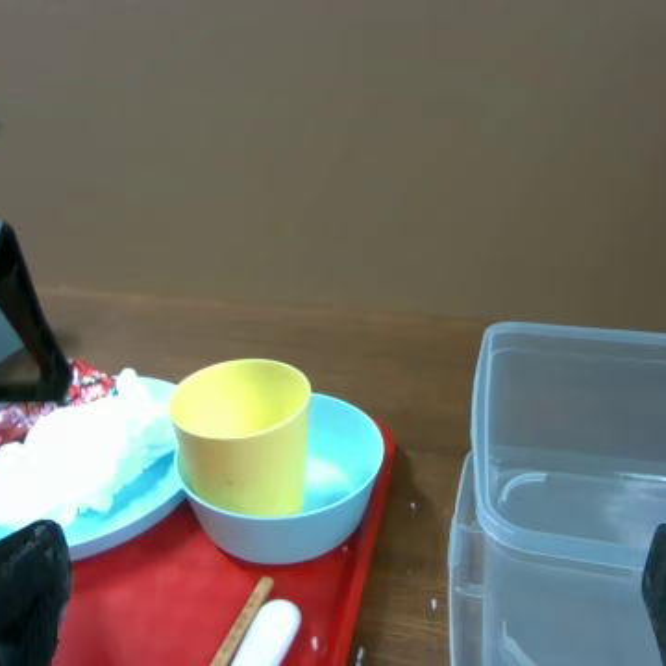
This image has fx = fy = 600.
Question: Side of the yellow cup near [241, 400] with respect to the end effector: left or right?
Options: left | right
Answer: left

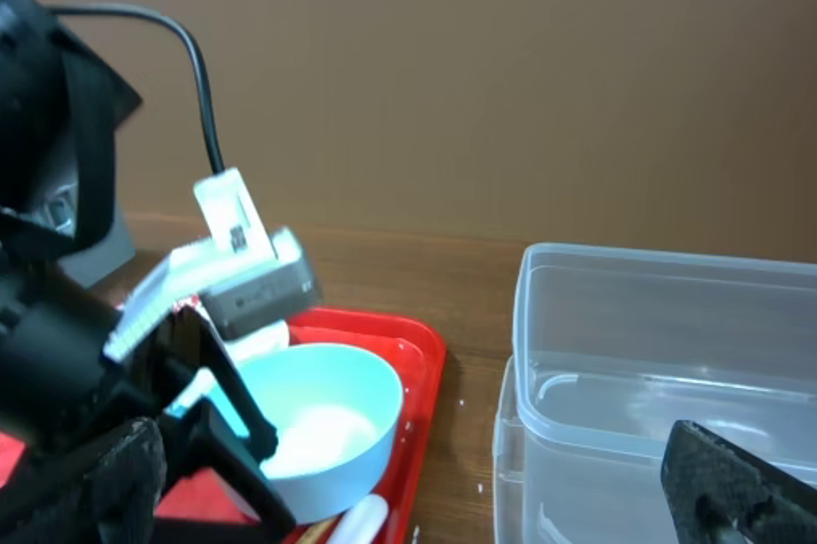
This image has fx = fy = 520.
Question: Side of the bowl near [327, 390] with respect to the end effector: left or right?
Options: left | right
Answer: left

